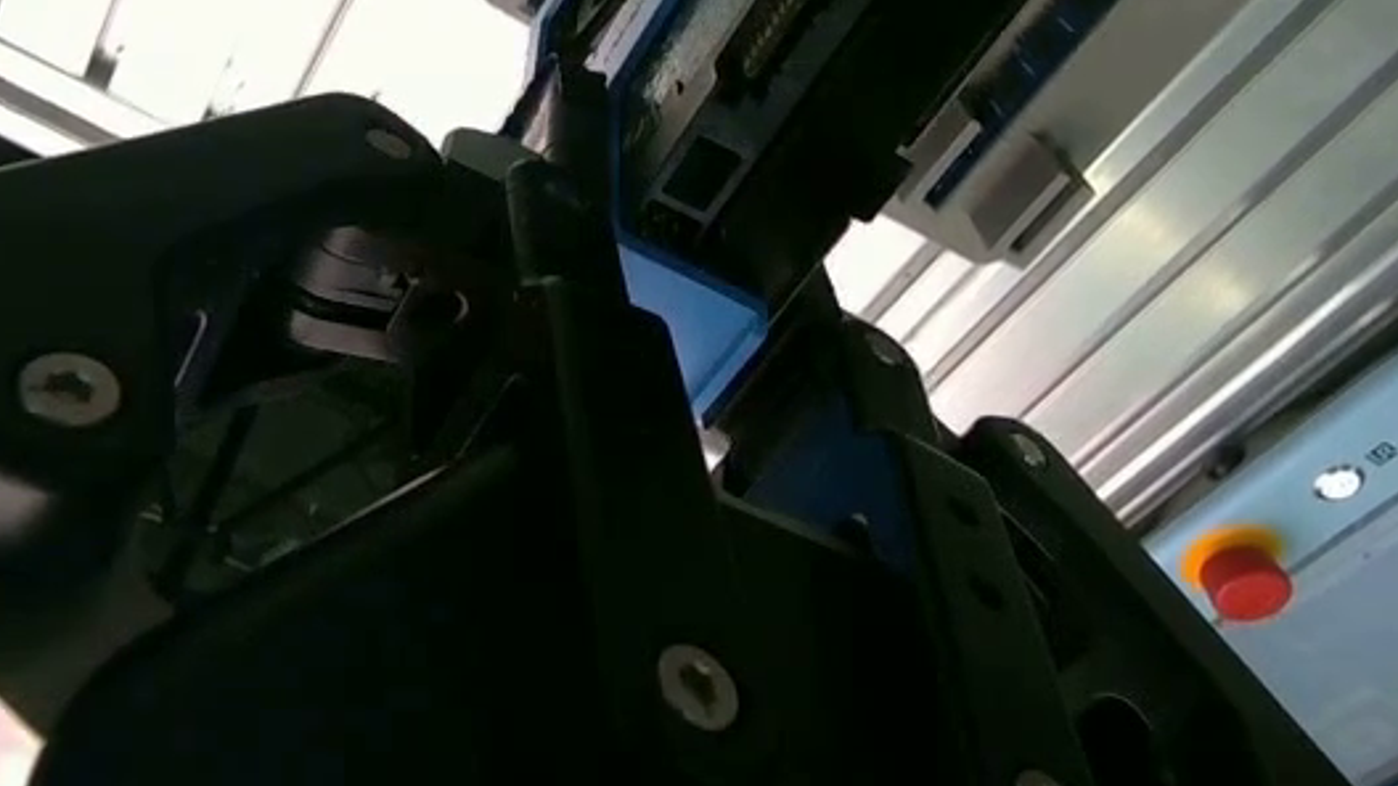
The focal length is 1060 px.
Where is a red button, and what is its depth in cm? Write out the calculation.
Location: (1248, 586)
Opposite edges: (1227, 548), (1266, 618)
Size in pixels = sqrt((1266 - 1227)^2 + (618 - 548)^2) = 80 px
True size ≈ 2.9 cm
Distance from the camera = focal length * true size / size in pixels = 1060 * 2.9 / 80 = 38.4 cm
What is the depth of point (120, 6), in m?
0.342
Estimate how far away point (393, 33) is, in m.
0.344
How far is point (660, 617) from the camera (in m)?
0.068
